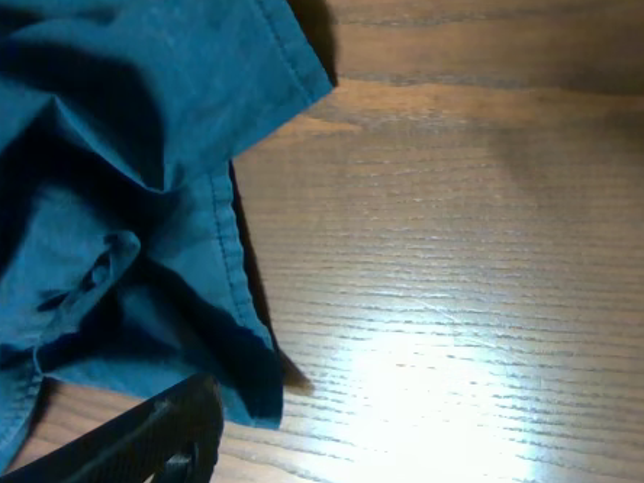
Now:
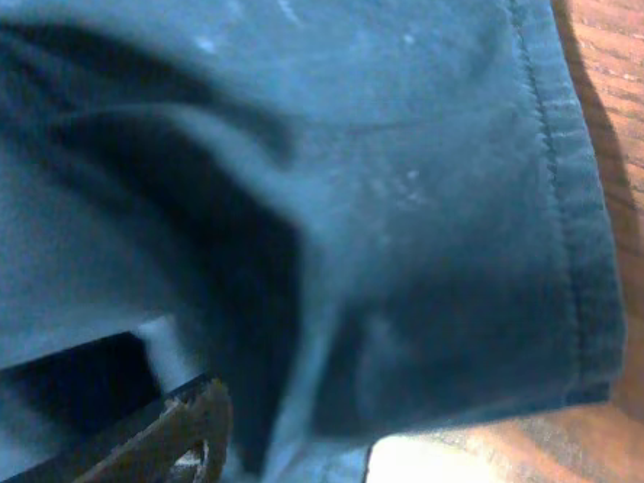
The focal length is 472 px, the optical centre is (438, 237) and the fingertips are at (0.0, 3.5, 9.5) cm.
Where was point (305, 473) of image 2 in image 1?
[202, 198]
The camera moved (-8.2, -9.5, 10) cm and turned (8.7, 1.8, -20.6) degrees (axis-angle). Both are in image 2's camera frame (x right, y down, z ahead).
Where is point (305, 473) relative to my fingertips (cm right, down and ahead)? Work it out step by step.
Match in image 1: (202, 198)
Lens distortion: small
Without the rotation = (202, 198) rotated by (-8.7, -1.8, 20.6) degrees = (203, 185)
Disparity in y = 185 - 473 = -288 px
Pixels from centre = 185 - 237 = -52 px
Depth = (focal length * move down - pixels from centre * move ahead) / disparity = (472 * (-9.5) - (-52) * 10) / (-288) = (-4484 - (-520)) / (-288) = -3964 / (-288) = 13.8 cm
Right of the camera = (x - centre x) * depth / focal length = (305 - 438) * 13.8 / 472 = -3.9 cm
Down from the camera = (y - centre y) * depth / focal length = (473 - 237) * 13.8 / 472 = 6.9 cm
From the fingertips = (right, down, depth) - fingertips = (-3.9, 6.9, 13.8) - (0.0, 3.5, 9.5) = (-3.9, 3.4, 4.3) cm
Between the fingers? no
